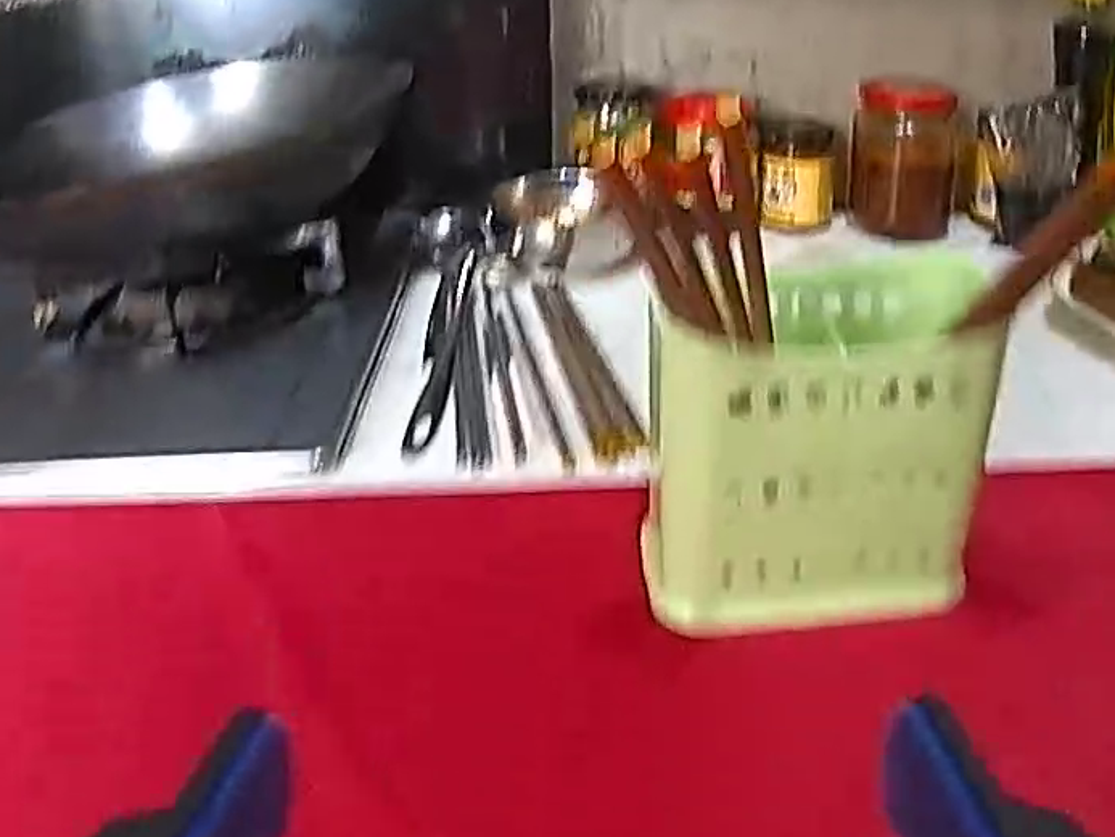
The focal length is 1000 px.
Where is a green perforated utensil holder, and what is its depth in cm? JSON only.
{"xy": [814, 483], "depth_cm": 37.8}
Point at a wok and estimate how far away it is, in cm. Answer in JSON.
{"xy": [153, 192], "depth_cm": 50.3}
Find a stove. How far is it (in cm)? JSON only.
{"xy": [243, 330], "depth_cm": 65.8}
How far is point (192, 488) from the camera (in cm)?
50.4
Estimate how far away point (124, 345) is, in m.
0.654
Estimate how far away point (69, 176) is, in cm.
69.7
